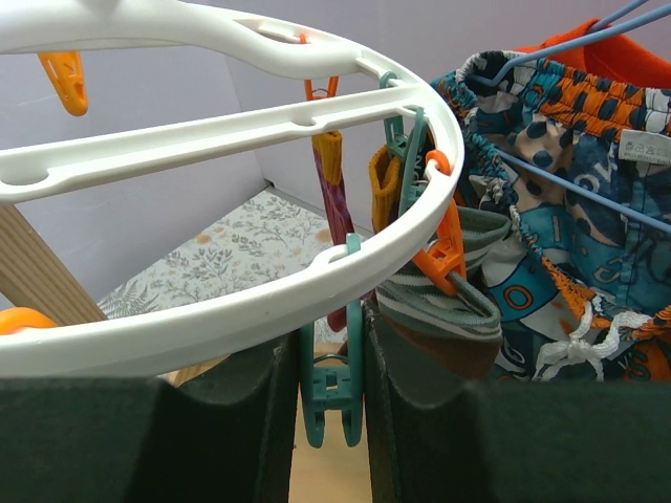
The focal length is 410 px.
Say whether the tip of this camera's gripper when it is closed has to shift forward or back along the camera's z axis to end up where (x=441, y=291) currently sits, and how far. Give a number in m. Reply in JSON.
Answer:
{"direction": "forward", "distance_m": 0.057}

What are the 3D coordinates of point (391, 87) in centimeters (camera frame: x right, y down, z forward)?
(2.7, -8.3, 20.1)

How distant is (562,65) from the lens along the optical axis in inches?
8.95

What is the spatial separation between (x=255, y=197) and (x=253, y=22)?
73.0 centimetres

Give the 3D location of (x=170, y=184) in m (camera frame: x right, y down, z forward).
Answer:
(-0.335, -0.144, 0.830)

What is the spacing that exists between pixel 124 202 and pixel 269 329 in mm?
793

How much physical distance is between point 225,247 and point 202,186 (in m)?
0.17

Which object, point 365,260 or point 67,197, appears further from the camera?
point 67,197

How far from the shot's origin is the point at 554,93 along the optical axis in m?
0.23

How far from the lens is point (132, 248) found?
0.82m

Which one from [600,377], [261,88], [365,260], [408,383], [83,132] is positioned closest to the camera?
[408,383]

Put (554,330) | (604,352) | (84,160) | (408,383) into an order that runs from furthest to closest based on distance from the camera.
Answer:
(554,330) → (604,352) → (84,160) → (408,383)

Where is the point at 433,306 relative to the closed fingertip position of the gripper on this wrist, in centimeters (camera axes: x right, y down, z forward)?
(5.1, 0.7, 6.1)

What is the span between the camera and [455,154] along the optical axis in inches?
6.52

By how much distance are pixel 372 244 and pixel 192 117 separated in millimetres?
805

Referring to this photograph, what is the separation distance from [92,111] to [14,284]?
1.562 ft

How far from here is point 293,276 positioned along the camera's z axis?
9.6 cm

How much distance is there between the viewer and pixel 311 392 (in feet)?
0.38

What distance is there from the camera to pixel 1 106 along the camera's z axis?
590 mm

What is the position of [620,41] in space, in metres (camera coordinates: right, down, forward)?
(0.149, -0.112, 0.213)

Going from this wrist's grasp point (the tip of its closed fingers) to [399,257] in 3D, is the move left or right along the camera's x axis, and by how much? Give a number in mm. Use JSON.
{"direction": "right", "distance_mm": 19}

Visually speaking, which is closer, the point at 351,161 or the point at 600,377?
the point at 600,377

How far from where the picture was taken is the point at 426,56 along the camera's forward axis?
53.3 cm

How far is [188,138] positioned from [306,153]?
69.6 centimetres

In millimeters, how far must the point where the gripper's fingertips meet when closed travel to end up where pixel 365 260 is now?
48

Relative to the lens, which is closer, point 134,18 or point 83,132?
point 134,18

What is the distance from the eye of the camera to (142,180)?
78.5 cm
